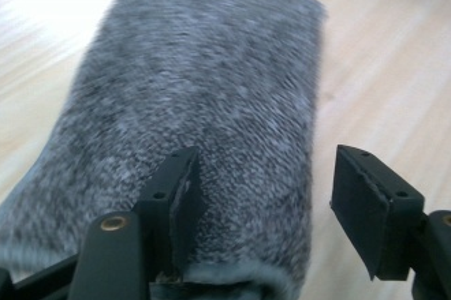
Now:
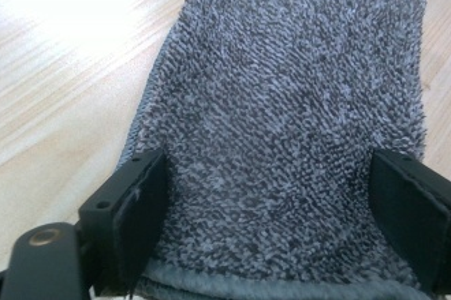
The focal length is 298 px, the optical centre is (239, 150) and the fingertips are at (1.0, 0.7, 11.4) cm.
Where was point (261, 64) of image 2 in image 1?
[169, 71]
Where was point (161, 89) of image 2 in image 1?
[81, 91]
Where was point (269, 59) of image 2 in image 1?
[177, 66]
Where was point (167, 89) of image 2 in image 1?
[87, 91]
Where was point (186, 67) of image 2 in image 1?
[106, 72]
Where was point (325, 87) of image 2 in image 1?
[222, 89]
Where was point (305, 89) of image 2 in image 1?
[203, 91]
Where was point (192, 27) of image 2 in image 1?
[113, 37]
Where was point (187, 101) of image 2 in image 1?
[105, 103]
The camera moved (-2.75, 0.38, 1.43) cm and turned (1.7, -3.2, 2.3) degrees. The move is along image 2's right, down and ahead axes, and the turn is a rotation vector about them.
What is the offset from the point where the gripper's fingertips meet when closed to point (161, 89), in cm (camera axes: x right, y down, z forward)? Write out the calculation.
Match in image 1: (81, 91)
Lens distortion: small
Without the rotation = (81, 91) rotated by (-1.7, 3.2, -2.3) degrees = (100, 107)
Disparity in x = 100 − 161 = -61 px
Pixels from centre = 100 − 239 = -139 px
Depth = (focal length × move right − pixels from centre × move ahead) / disparity = (298 × (-2.75) − (-139) × 1.43) / (-61) = (-819.5 − (-198.77)) / (-61) = -620.73 / (-61) = 10.2 cm
Right of the camera = (x − centre x) × depth / focal length = (161 − 239) × 10.2 / 298 = -2.7 cm
Down from the camera = (y − centre y) × depth / focal length = (89 − 150) × 10.2 / 298 = -2.1 cm
From the fingertips = (right, down, depth) − fingertips = (-2.7, -2.1, 10.2) − (1.0, 0.7, 11.4) = (-3.7, -2.8, -1.2) cm
Between the fingers? no
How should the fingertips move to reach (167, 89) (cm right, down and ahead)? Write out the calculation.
Match in image 1: (87, 91)
Lens distortion: small
Without the rotation = (87, 91) rotated by (-1.7, 3.2, -2.3) degrees = (106, 107)
Disparity in x = 106 − 167 = -61 px
Pixels from centre = 106 − 239 = -133 px
Depth = (focal length × move right − pixels from centre × move ahead) / disparity = (298 × (-2.75) − (-133) × 1.43) / (-61) = (-819.5 − (-190.19)) / (-61) = -629.31 / (-61) = 10.3 cm
Right of the camera = (x − centre x) × depth / focal length = (167 − 239) × 10.3 / 298 = -2.5 cm
Down from the camera = (y − centre y) × depth / focal length = (89 − 150) × 10.3 / 298 = -2.1 cm
From the fingertips = (right, down, depth) − fingertips = (-2.5, -2.1, 10.3) − (1.0, 0.7, 11.4) = (-3.5, -2.8, -1.1) cm
Between the fingers? no
